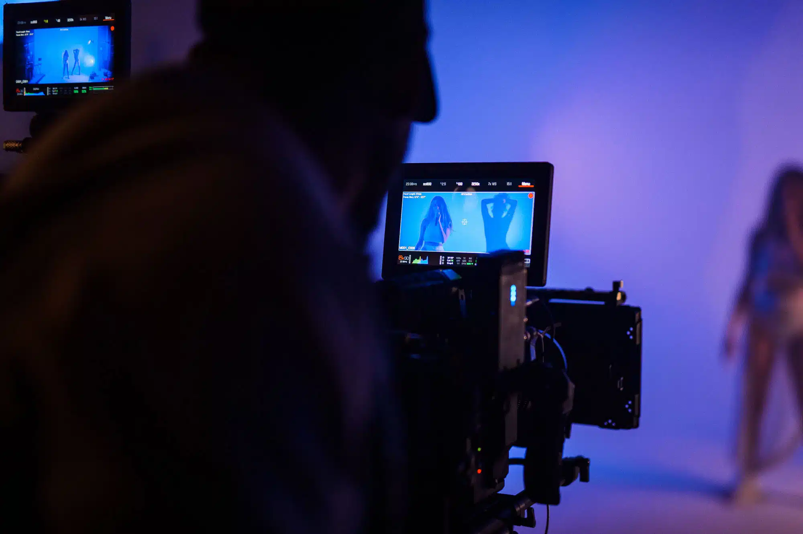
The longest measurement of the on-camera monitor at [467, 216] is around 18.9 cm.
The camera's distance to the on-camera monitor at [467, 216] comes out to 124.9 cm.
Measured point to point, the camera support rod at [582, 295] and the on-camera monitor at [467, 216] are 20.4 cm apart.
